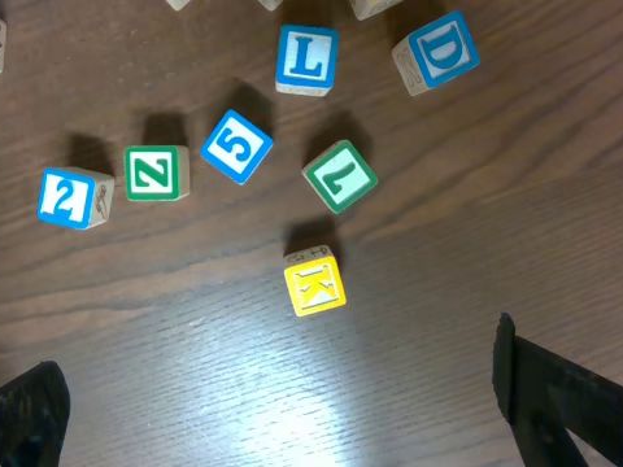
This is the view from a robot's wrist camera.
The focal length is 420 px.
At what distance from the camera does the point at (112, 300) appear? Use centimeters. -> 26.4 centimeters.
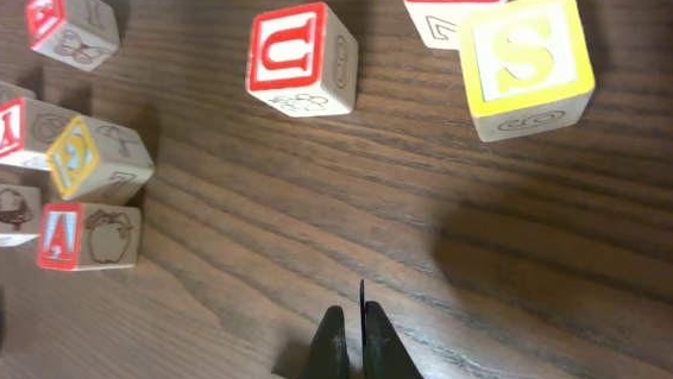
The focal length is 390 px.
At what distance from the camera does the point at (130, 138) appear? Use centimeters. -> 19.8 centimeters.
